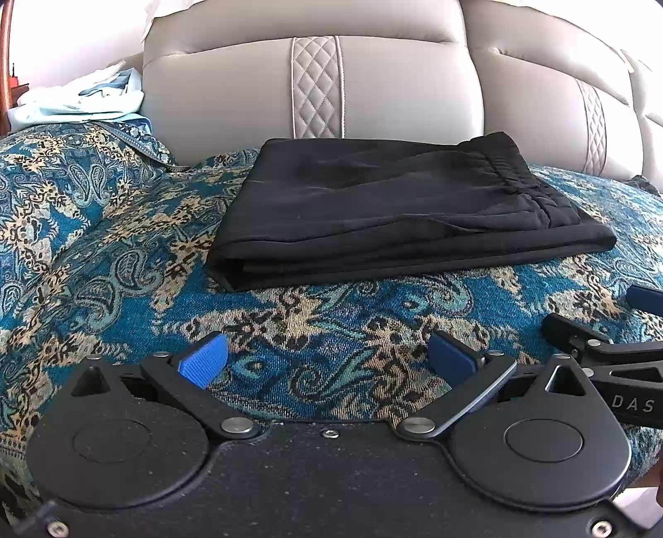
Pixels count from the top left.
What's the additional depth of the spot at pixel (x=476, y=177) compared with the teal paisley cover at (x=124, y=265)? approx. 4.8cm
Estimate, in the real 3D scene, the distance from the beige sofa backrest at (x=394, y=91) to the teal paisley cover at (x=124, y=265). approx. 48.4cm
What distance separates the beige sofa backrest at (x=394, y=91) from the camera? approx. 47.3cm
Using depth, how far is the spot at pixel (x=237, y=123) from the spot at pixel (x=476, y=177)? approx. 40.1cm
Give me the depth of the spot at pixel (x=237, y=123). approx. 48.0cm
